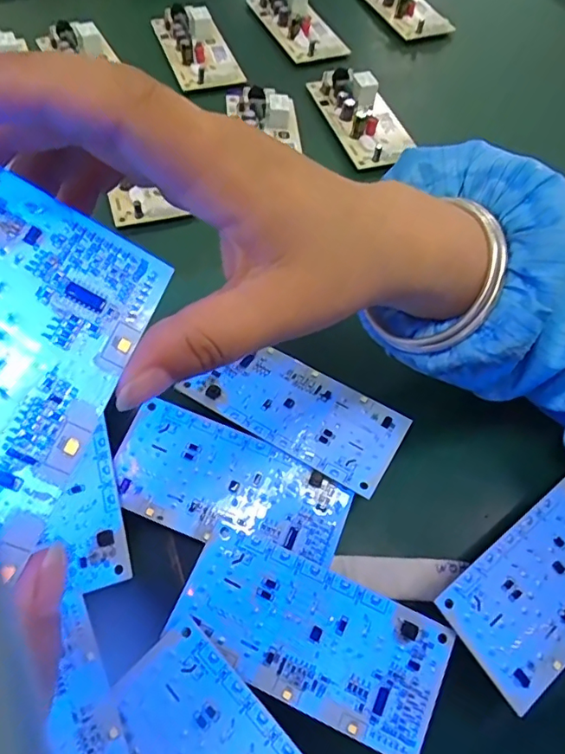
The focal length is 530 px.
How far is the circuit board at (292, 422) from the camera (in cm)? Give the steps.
Edges: (178, 384), (372, 496)
Real span ≈ 11.8 cm
Span in the image = sqrt((372 - 178)^2 + (496 - 384)^2) = 224 px
Distance = focal length * real span / span in the image = 530 * 11.8 / 224 = 27.9 cm
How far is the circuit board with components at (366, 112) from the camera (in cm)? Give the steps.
Edges: (330, 70), (389, 166)
Real span ≈ 8.9 cm
Span in the image = sqrt((389 - 330)^2 + (166 - 70)^2) = 113 px
Distance = focal length * real span / span in the image = 530 * 8.9 / 113 = 41.7 cm
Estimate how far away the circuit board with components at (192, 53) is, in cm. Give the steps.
Edges: (174, 3), (219, 88)
Real span ≈ 8.2 cm
Span in the image = sqrt((219 - 174)^2 + (88 - 3)^2) = 96 px
Distance = focal length * real span / span in the image = 530 * 8.2 / 96 = 45.3 cm
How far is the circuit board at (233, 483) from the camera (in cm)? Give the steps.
Edges: (119, 446), (340, 537)
Real span ≈ 11.5 cm
Span in the image = sqrt((340 - 119)^2 + (537 - 446)^2) = 239 px
Distance = focal length * real span / span in the image = 530 * 11.5 / 239 = 25.5 cm
